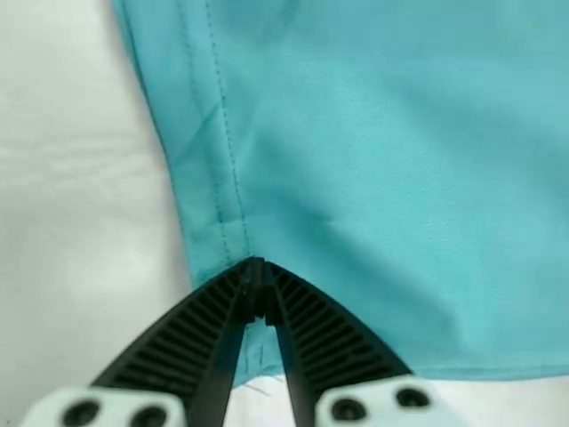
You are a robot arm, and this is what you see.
Say how far the surface at (472,205) is from the surface at (394,253). [centimetres] -> Between the surface at (472,205) and the surface at (394,253), the distance is 2.9 centimetres.
What's the distance from my viewpoint to the surface at (472,205) (centimetres)? -> In this image, the depth of the surface at (472,205) is roughly 12.9 centimetres.
What distance is the surface at (64,203) from the camera at (centimetres)? -> As far as I can tell, the surface at (64,203) is 13.4 centimetres from the camera.
Looking at this photo, would you say the surface at (394,253) is nearer to the camera than the surface at (70,383)? -> yes
Tell me the distance between the surface at (70,383) and the surface at (91,24). [centimetres] -> In the real scene, the surface at (70,383) and the surface at (91,24) are separated by 13.2 centimetres, point to point.
How far off is the surface at (91,24) from whoever took this picture (centimetres)? -> The surface at (91,24) has a depth from the camera of 11.6 centimetres.
Q: distance between the surface at (506,175) and the surface at (64,203) (centimetres)? -> In the real scene, the surface at (506,175) and the surface at (64,203) are separated by 14.3 centimetres, point to point.
